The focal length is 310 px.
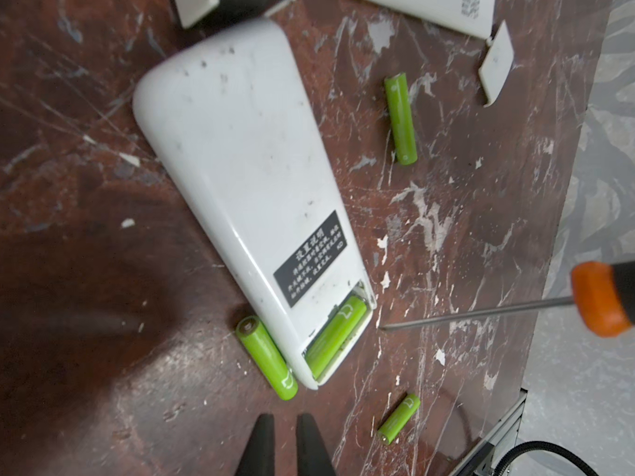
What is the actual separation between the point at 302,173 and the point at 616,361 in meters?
0.697

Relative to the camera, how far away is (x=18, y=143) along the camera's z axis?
2.72 inches

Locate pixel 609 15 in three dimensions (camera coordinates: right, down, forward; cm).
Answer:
(48.3, -34.6, 59.7)

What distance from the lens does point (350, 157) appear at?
15.8 centimetres

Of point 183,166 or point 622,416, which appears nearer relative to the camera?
point 183,166

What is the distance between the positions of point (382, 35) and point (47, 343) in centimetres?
17.9

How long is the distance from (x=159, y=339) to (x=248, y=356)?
0.041m

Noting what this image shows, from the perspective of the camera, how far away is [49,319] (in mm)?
77

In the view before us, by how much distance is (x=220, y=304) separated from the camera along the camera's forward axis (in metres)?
0.116

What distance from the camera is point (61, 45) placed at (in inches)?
2.87

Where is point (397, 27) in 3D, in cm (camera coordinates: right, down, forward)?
(3.9, -9.9, 17.0)

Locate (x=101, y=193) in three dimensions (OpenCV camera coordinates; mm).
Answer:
(-61, -12, 83)

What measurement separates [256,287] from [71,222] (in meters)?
0.056

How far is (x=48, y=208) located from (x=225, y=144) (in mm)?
49

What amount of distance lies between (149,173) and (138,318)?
4.3 centimetres

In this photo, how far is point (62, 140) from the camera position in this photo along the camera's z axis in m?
0.075

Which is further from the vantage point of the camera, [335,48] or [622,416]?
[622,416]

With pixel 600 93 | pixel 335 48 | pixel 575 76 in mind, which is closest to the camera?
pixel 335 48

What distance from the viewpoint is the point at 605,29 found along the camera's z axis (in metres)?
0.554

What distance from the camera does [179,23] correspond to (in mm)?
94

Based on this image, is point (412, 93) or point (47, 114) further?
point (412, 93)

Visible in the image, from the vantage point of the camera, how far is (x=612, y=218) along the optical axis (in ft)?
1.894

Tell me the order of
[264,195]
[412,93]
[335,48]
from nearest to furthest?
1. [264,195]
2. [335,48]
3. [412,93]
